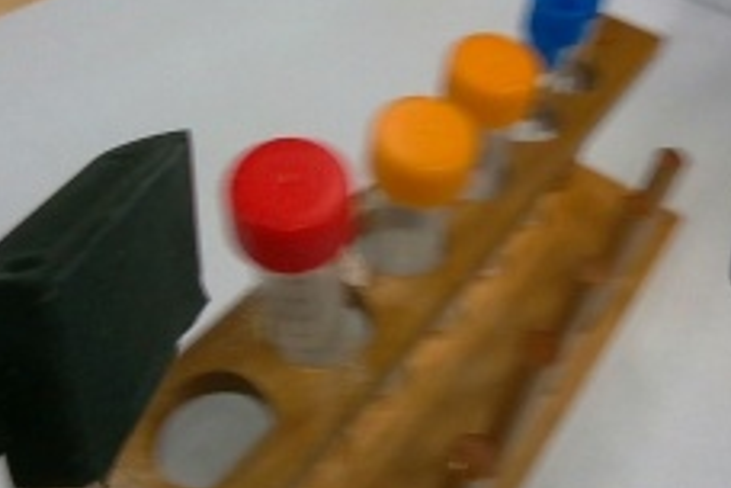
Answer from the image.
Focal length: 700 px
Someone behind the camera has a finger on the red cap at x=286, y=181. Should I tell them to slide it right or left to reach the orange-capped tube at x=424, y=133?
Right
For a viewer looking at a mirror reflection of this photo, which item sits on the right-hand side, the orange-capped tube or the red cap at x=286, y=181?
The red cap
